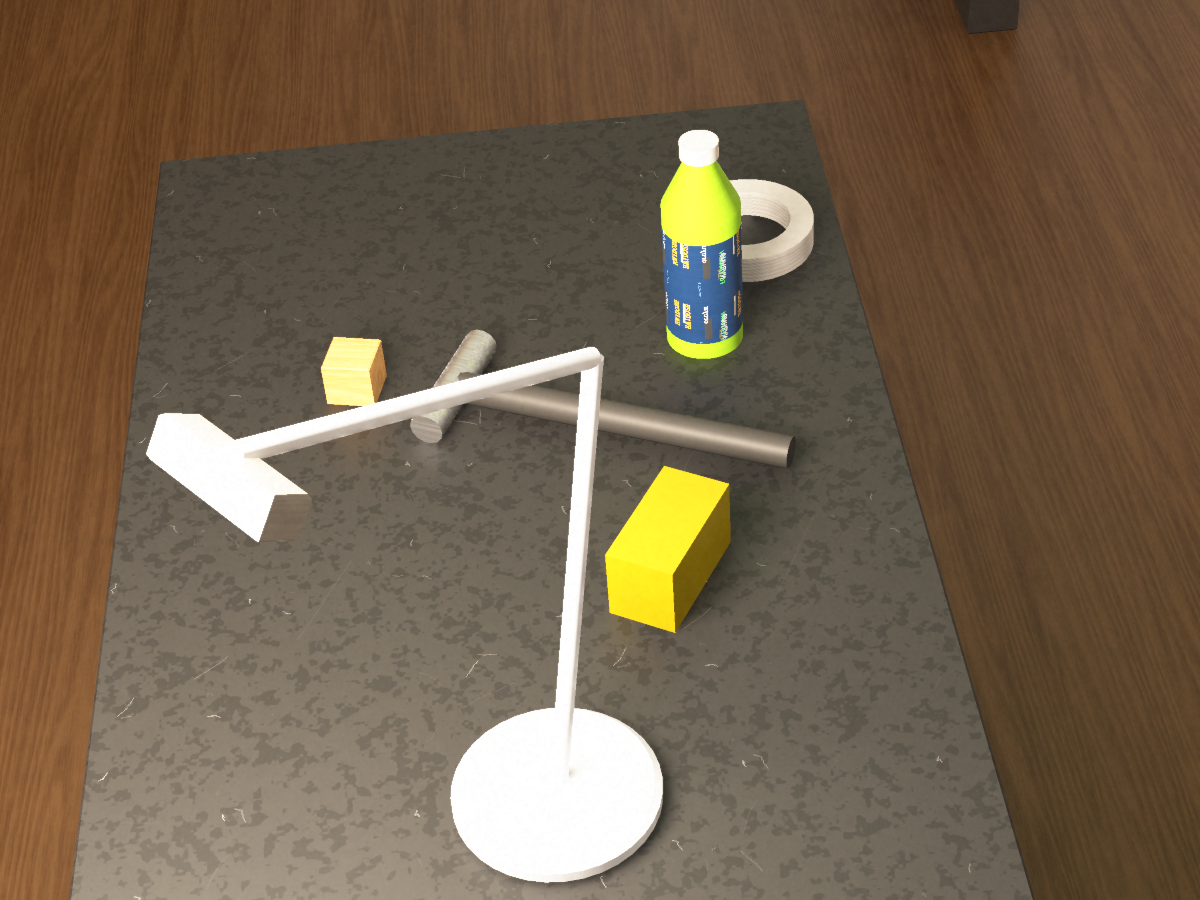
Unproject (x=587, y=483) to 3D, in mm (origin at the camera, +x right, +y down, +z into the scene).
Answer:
(-7, 19, 1231)

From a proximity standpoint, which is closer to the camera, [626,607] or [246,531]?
[246,531]

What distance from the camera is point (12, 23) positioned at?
3.38 m

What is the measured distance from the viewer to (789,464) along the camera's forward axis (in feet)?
5.25

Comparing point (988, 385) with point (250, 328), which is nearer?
point (250, 328)

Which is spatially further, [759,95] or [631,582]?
[759,95]

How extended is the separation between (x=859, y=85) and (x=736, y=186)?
1.32 meters

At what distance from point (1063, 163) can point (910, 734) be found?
1.68 m

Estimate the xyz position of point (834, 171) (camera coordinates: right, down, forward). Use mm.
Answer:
(323, -383, 2943)

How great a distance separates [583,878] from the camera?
1327mm

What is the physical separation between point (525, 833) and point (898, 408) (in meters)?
1.32

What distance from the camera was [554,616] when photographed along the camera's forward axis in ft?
4.93

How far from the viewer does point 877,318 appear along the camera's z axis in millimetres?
2697

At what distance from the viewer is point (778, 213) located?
1831 millimetres

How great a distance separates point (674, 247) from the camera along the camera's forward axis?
1644 millimetres

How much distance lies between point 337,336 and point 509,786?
0.52 meters

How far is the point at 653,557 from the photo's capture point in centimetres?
146.1
